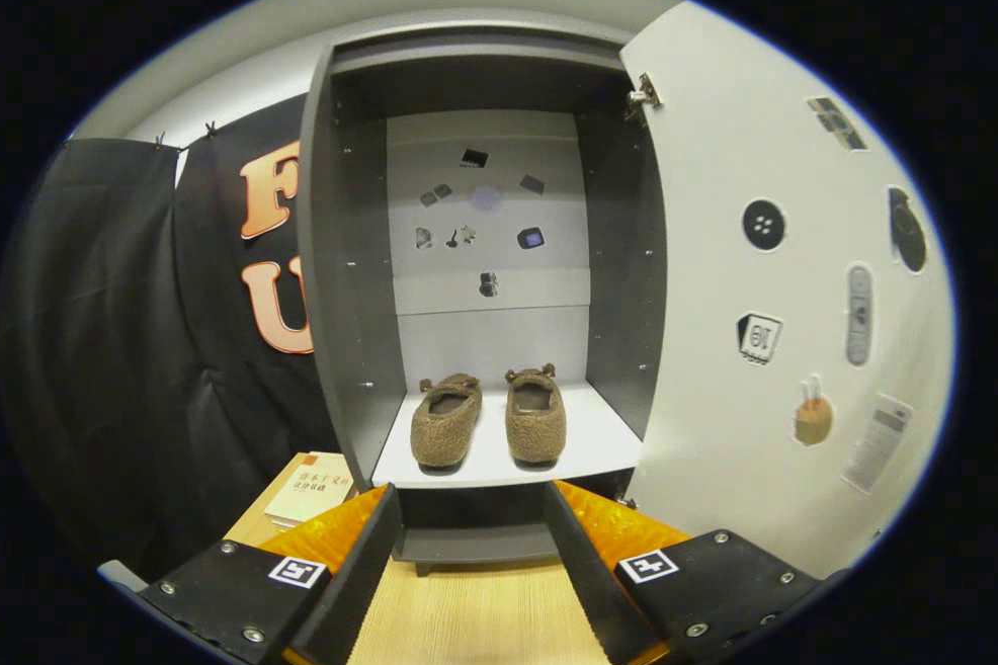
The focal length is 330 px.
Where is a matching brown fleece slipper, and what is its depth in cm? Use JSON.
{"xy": [443, 420], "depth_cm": 34.5}
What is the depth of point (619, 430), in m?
0.412
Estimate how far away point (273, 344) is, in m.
0.821
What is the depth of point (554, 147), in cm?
48.2
